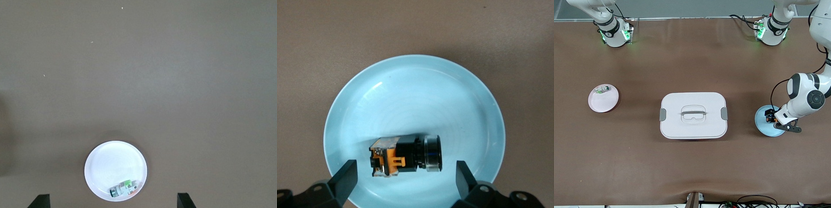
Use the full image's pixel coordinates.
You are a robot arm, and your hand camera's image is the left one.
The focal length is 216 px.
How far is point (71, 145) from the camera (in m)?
0.639
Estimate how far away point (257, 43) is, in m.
0.621
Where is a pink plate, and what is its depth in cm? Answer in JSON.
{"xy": [110, 163], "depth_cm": 64.3}
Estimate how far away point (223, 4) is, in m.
0.609
